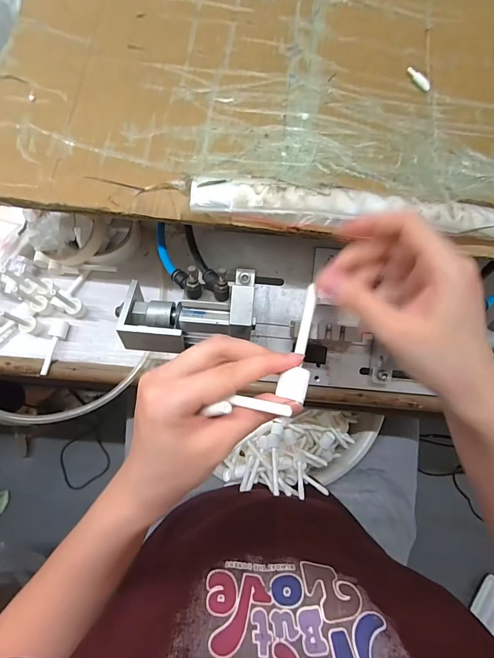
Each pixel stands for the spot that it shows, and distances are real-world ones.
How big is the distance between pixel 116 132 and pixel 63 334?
0.227 metres

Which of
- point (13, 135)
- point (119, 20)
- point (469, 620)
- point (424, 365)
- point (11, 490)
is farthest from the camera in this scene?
point (11, 490)

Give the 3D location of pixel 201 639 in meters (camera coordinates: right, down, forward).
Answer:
(-0.026, 0.180, 0.197)

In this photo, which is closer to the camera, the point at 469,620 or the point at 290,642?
the point at 290,642

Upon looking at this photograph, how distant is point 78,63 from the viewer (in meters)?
0.328

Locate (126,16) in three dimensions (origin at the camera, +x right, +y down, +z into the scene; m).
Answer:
(-0.121, -0.313, 0.341)

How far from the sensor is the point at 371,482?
0.506 metres

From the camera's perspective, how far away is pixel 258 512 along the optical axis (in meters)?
0.369

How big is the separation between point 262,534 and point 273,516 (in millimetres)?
44

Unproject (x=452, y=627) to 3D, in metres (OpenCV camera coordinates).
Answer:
(0.140, 0.202, 0.232)

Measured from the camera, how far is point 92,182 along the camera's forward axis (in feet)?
0.987

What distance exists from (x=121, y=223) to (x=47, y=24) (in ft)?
0.658

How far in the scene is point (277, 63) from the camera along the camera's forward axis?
1.074ft

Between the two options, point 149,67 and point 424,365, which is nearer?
point 424,365

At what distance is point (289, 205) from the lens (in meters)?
0.278

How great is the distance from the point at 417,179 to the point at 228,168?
0.169 metres

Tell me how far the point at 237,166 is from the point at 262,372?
19.8 cm

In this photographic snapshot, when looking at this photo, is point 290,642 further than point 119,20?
No

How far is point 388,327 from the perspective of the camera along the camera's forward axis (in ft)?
0.656

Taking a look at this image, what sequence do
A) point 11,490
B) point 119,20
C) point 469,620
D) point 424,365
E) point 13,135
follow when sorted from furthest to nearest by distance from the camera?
point 11,490 > point 119,20 > point 13,135 > point 469,620 > point 424,365

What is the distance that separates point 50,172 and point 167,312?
16.0cm

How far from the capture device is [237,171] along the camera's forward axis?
0.299 metres

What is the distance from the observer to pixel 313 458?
48.6 centimetres
